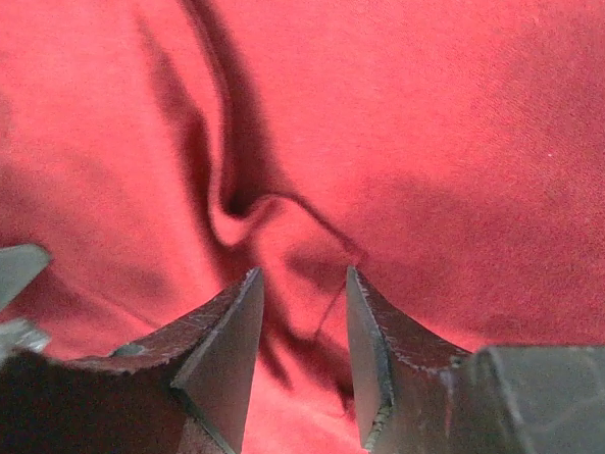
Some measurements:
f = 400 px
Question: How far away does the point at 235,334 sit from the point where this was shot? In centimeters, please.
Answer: 10.1

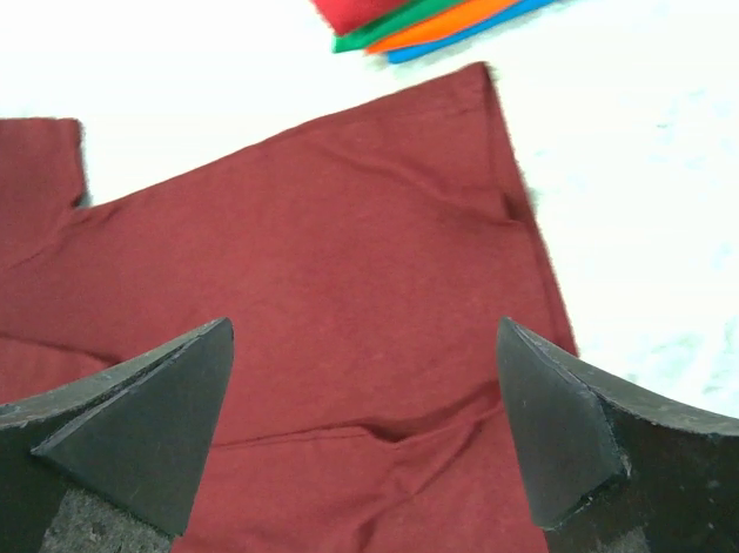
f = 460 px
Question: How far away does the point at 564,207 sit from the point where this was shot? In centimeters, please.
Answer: 29.4

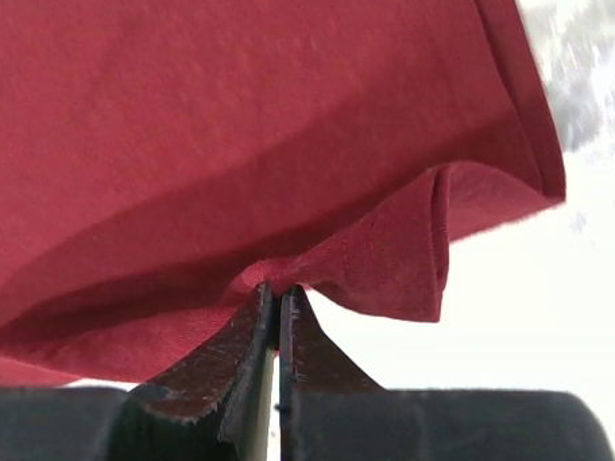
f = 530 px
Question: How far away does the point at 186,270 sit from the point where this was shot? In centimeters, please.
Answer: 29.1

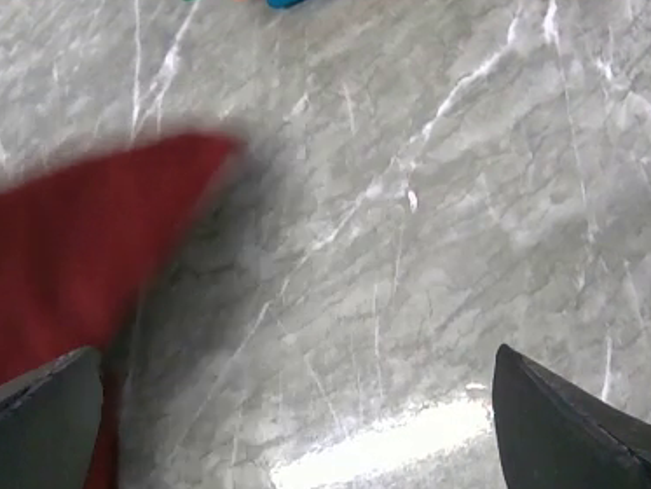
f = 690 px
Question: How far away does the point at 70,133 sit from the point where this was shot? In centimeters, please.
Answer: 43.6

